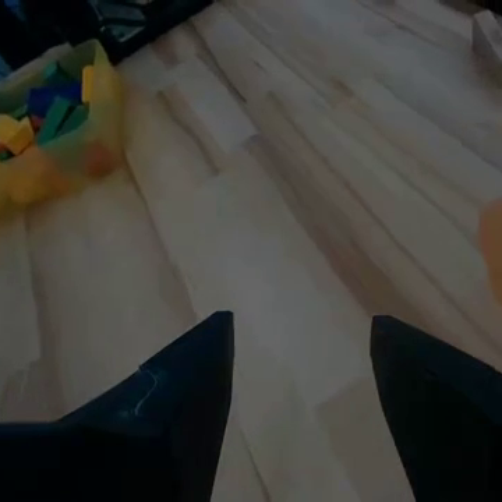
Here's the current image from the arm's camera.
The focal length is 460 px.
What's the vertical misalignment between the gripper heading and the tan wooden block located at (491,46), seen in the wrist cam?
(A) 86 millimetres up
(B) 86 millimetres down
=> (A) 86 millimetres up
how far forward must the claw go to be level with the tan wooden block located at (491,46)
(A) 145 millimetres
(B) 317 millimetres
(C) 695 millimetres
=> (B) 317 millimetres
